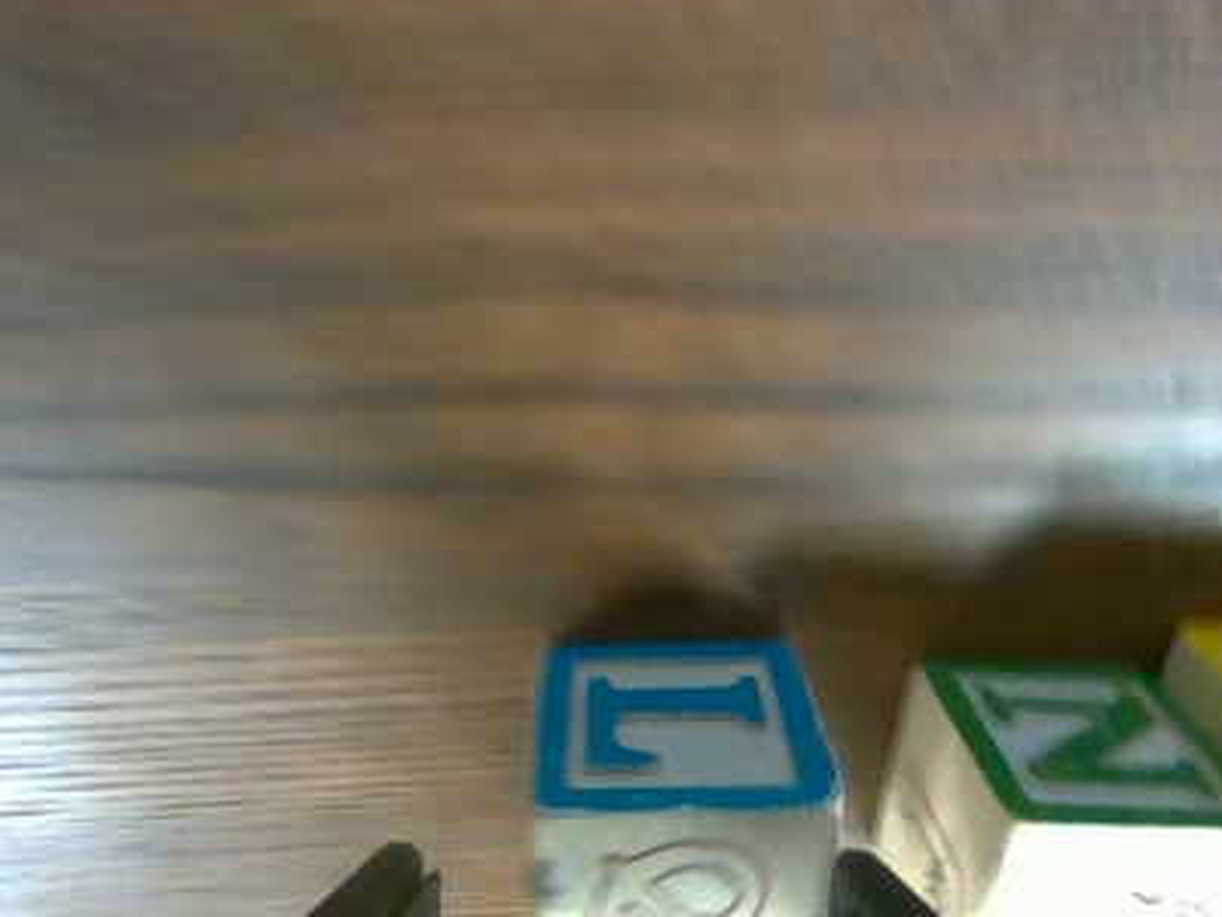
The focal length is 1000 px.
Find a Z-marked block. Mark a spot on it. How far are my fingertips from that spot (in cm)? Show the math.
Where the fingertips would meet: at (621, 899), depth ≈ 9.5 cm
Z-marked block: at (688, 802), depth ≈ 9.2 cm
Ahead = object depth − fingertip depth = 9.2 − 9.5 = -0.3 cm
Right of the fingertips ≈ 0.6 cm
Down from the fingertips ≈ -1.0 cm
Straight-line distance = √(ahead² + right² + down²) = √((-0.3)² + 0.6² + (-1.0)²) = 1.2 cm
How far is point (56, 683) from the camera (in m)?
0.119
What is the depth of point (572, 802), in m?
0.093
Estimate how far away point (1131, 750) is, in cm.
10.6
